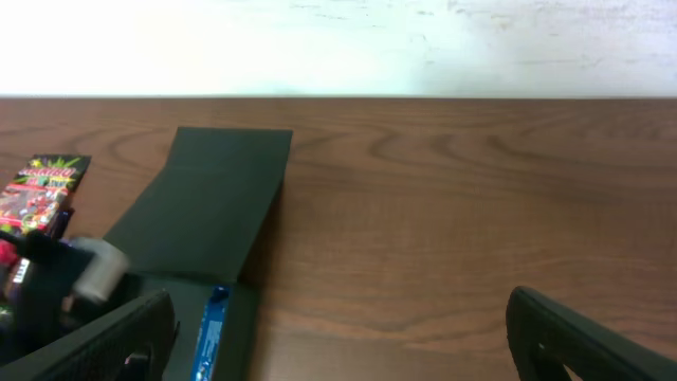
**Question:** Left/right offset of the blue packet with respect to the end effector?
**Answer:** That's 14.3 centimeters to the left.

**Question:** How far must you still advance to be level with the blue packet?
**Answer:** Approximately 24.2 centimeters.

